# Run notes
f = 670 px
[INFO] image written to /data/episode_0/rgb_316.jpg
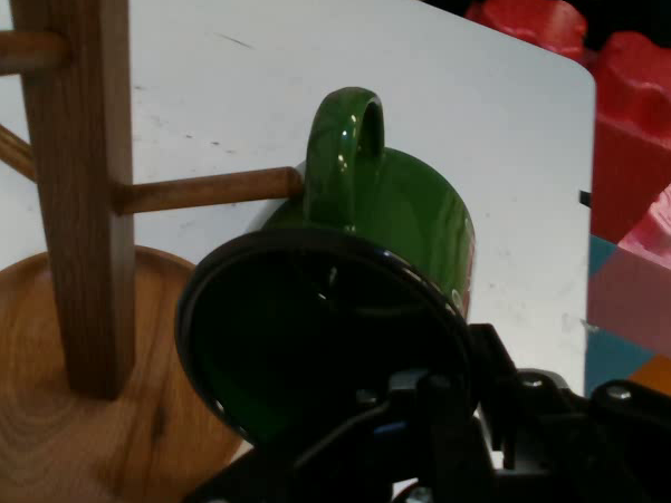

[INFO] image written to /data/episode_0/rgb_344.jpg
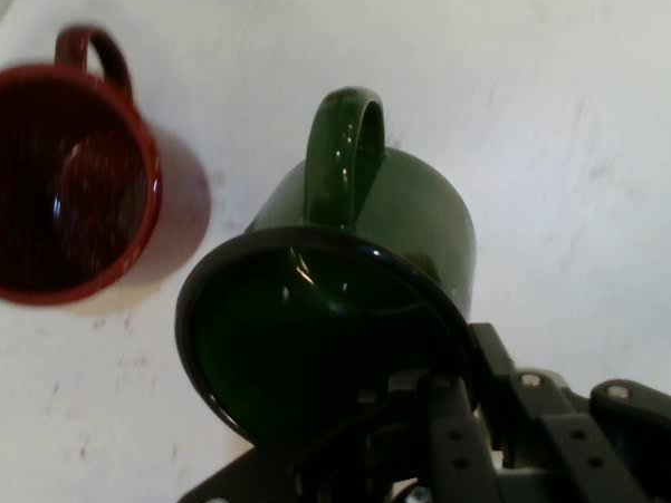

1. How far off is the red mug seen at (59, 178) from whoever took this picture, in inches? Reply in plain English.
The distance between the camera and the red mug seen at (59, 178) comes out to 14.1 in.
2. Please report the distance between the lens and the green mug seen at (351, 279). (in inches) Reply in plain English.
The green mug seen at (351, 279) appears at a camera distance of 8.6 in.
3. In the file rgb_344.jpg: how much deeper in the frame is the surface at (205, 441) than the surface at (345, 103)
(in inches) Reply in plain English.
The distance from the camera to the surface at (205, 441) exceeds that to the surface at (345, 103) by 7.3 in.
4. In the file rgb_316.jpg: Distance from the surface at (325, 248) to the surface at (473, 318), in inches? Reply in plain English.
The vector from the surface at (473, 318) to the surface at (325, 248) has a length of 11.0 in.
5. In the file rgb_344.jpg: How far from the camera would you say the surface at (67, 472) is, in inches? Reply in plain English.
The range from the camera to the surface at (67, 472) is 14.2 in.
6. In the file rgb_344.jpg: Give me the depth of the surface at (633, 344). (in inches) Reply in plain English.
The distance between the camera and the surface at (633, 344) comes out to 12.9 in.
